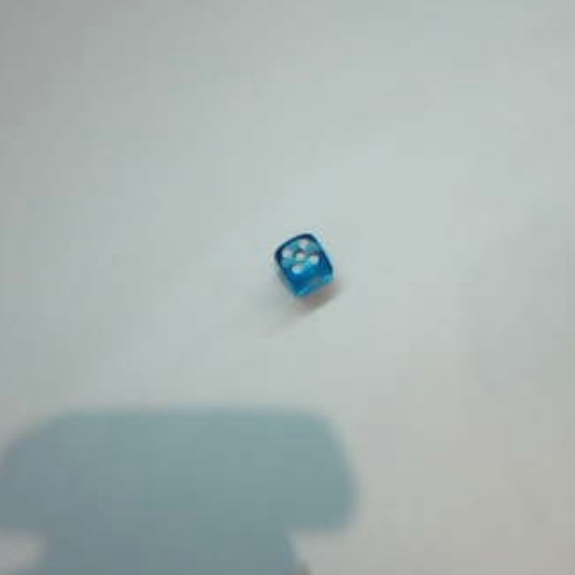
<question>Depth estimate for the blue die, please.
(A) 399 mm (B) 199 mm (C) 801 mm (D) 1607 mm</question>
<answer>B</answer>
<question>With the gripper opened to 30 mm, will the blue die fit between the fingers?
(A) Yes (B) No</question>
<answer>A</answer>
